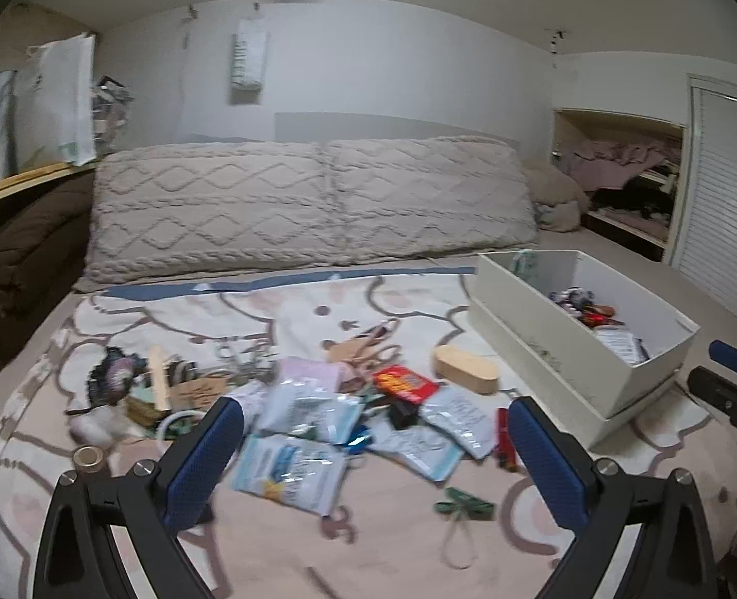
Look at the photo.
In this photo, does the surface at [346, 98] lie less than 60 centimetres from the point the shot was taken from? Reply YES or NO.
NO
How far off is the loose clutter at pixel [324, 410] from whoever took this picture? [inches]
Somewhere near 11.6 inches.
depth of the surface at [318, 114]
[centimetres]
Roughly 109.6 centimetres from the viewpoint.
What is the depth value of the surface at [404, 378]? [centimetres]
35.3 centimetres from the camera.
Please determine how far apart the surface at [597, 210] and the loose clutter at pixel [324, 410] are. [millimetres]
1627 millimetres
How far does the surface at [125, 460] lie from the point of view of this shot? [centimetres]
Roughly 20.5 centimetres from the viewpoint.
